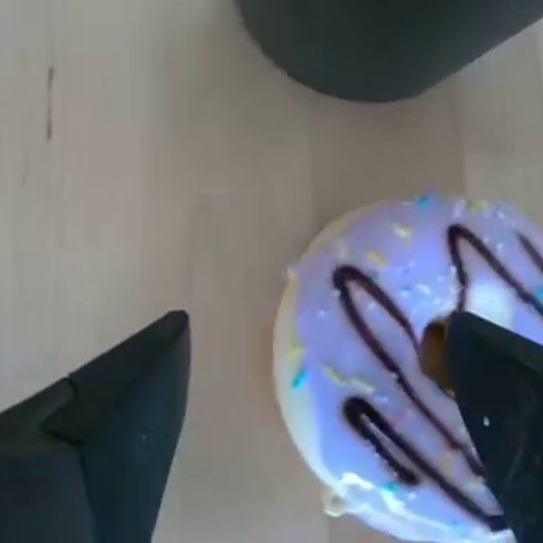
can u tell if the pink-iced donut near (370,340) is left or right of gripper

right

